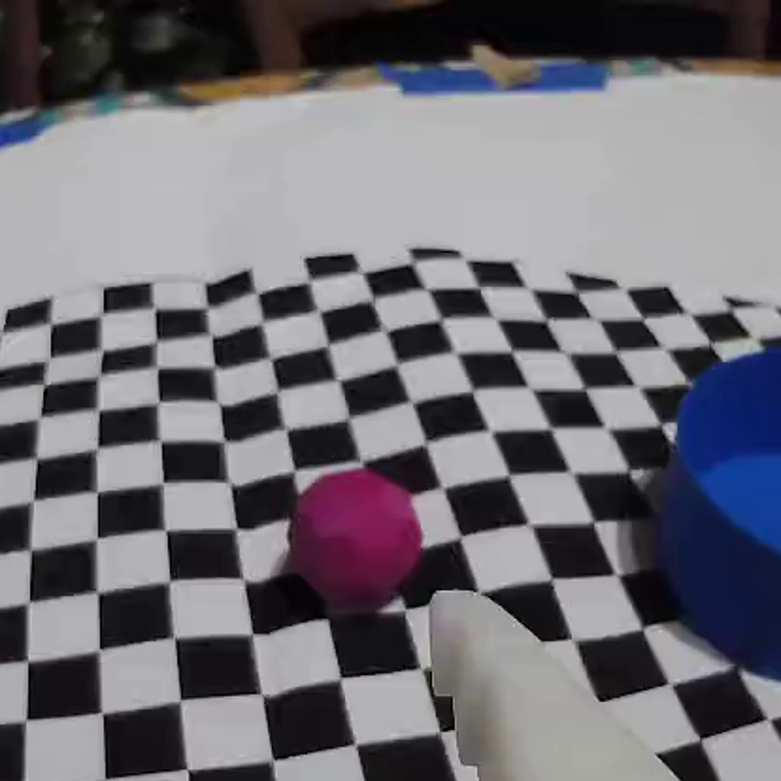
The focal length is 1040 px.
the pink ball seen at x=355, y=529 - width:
0.032 m.
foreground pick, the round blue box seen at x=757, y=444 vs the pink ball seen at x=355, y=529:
The pink ball.
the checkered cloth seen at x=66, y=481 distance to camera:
0.308 m.
